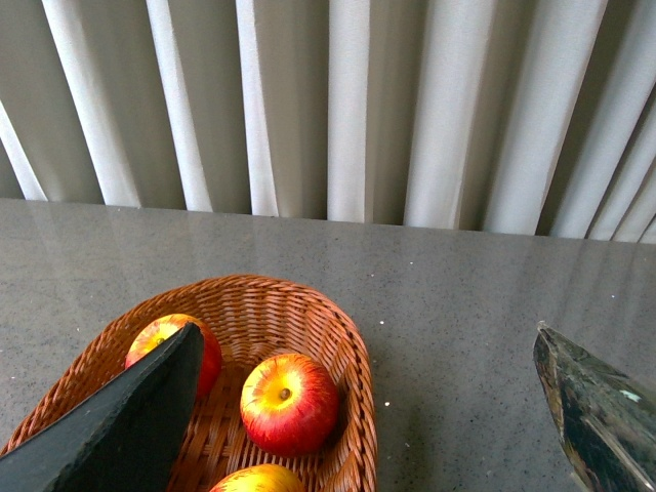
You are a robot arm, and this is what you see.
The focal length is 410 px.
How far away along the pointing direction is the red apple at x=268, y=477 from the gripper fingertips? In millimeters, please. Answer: Close to 56 mm.
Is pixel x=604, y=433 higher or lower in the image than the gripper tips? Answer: In the image, pixel x=604, y=433 appears lower than the gripper tips.
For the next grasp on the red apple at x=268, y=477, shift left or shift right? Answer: The red apple at x=268, y=477? left.
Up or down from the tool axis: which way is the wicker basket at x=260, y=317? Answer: It's down.
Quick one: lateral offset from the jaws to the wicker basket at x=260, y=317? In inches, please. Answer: 3.0 in left, roughly.
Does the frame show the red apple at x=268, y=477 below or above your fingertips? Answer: In the frame, the red apple at x=268, y=477 is below the fingertips.
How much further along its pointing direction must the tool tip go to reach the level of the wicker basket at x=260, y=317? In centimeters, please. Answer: Estimated 24.8 cm.
